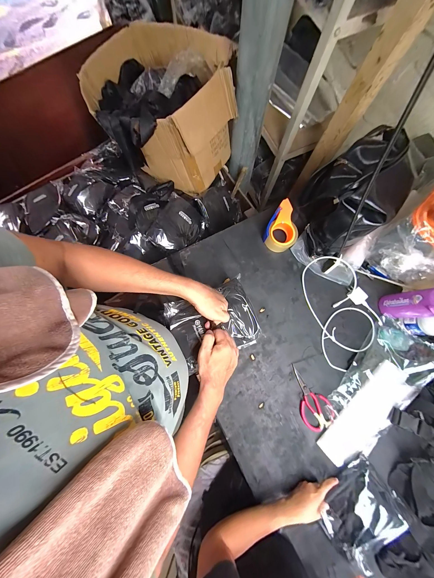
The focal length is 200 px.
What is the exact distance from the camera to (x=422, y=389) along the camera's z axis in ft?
1.918

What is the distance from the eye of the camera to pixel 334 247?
64.9 centimetres

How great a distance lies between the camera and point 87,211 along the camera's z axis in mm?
824

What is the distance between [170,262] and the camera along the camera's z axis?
2.209ft

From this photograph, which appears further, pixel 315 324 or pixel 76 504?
pixel 315 324

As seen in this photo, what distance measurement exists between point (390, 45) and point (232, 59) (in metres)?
0.417

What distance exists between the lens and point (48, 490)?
14.7 centimetres

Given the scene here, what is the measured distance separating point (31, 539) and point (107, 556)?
0.059 metres

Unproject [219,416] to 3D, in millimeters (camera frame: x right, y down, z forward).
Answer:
(6, 383, 599)

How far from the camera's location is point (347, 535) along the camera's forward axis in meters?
0.517

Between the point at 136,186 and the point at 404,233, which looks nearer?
the point at 404,233

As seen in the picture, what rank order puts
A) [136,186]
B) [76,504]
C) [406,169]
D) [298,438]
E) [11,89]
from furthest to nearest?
[11,89] > [136,186] > [298,438] > [406,169] > [76,504]

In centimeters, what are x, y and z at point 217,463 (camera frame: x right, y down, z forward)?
(0.2, 64.5, 73.5)

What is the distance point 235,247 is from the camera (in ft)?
2.238

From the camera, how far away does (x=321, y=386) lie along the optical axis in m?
0.615

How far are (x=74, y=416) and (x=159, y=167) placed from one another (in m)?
0.787

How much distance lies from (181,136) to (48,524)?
2.468ft

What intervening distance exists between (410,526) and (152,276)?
2.912ft

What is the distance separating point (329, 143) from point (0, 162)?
1.864m

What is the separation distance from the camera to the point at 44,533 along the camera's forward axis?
0.402 ft

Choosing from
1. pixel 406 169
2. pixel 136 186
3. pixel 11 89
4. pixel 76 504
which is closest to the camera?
pixel 76 504

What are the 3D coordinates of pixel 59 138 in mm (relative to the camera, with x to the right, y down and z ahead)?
(-984, -942, 1244)

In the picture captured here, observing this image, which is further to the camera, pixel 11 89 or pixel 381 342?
pixel 11 89
